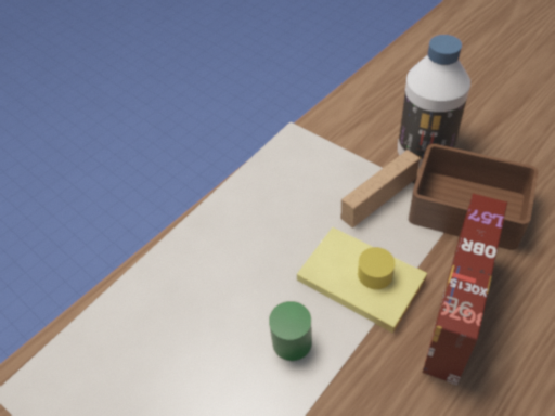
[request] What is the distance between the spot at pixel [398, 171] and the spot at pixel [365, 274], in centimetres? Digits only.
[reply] 12.9
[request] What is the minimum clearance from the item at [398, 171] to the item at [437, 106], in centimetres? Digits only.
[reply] 1.2
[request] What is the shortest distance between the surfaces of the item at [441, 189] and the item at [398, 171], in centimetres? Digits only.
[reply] 0.4
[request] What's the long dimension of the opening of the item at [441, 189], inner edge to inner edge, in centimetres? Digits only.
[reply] 10.2
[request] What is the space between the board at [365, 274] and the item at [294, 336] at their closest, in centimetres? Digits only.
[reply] 3.8
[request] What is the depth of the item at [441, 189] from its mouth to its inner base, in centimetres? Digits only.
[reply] 3.9
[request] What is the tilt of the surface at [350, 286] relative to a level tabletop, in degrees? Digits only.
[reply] 0
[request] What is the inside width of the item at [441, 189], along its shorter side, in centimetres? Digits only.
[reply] 6.9
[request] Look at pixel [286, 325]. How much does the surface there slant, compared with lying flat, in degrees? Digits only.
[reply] 0
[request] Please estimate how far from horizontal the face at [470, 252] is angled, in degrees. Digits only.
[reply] 0
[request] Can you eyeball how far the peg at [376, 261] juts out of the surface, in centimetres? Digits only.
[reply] 2.1
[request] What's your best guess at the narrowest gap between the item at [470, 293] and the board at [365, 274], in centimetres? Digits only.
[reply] 1.9
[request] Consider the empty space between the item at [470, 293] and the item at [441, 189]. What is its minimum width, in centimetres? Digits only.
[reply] 1.4
